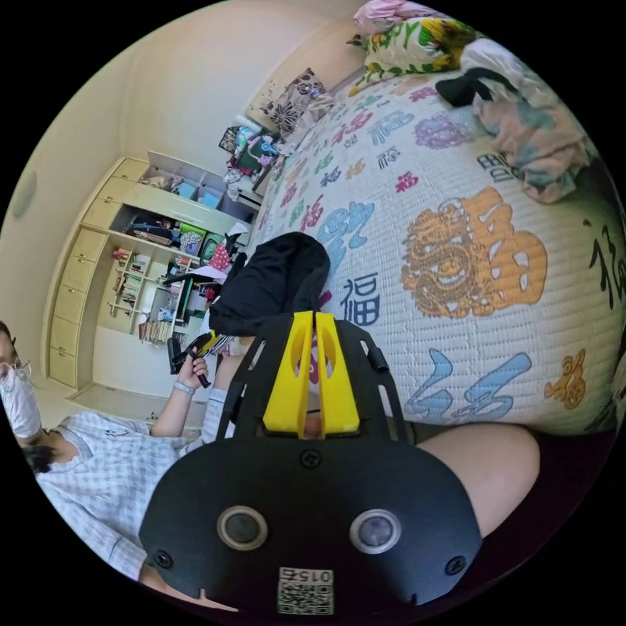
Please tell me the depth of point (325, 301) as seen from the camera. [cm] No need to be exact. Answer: It's roughly 33 cm from the lens.
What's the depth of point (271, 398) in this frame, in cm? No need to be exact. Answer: Estimated at 7 cm.
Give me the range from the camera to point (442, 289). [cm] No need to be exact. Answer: 18 cm from the camera.
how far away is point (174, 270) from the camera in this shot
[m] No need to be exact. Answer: About 2.12 m.
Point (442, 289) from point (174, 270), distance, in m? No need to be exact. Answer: About 2.94 m, straight-line.
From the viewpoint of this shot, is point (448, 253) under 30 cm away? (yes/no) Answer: Yes
